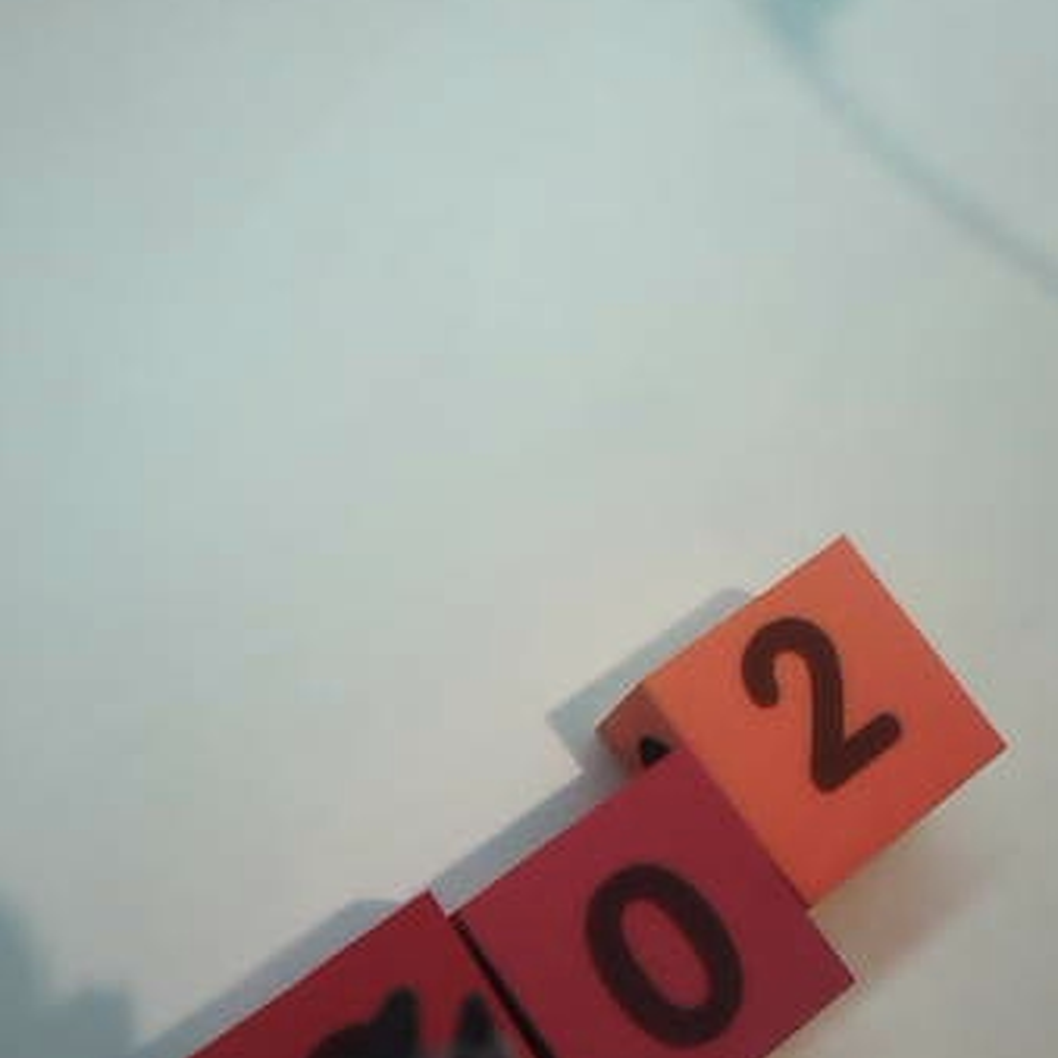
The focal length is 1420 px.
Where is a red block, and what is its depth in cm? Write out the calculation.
Location: (652, 946)
Endpoints: (542, 1041), (776, 868)
Apparent size = sqrt((776 - 542)**2 + (1041 - 868)**2) = 291 px
Actual size ~ 5.0 cm
Depth = focal length * actual size / apparent size = 1420 * 5.0 / 291 = 24.4 cm
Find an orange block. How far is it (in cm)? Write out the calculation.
Location: (812, 699)
Endpoints: (717, 627), (886, 844)
Apparent size = sqrt((886 - 717)**2 + (844 - 627)**2) = 275 px
Actual size ~ 4.9 cm
Depth = focal length * actual size / apparent size = 1420 * 4.9 / 275 = 25.3 cm
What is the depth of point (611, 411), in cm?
33.1
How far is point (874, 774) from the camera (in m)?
0.260
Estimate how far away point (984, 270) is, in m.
0.359
